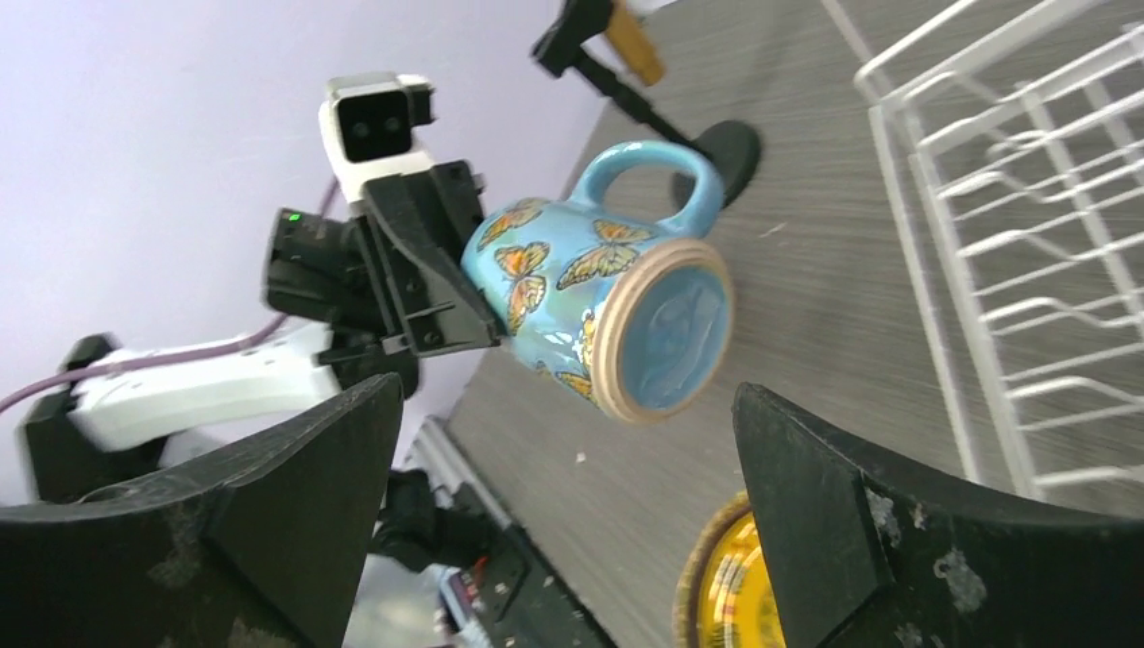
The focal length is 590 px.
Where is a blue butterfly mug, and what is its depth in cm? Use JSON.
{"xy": [602, 284], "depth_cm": 22.3}
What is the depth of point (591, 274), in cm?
22.8
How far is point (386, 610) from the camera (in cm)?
78.4
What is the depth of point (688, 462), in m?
0.49
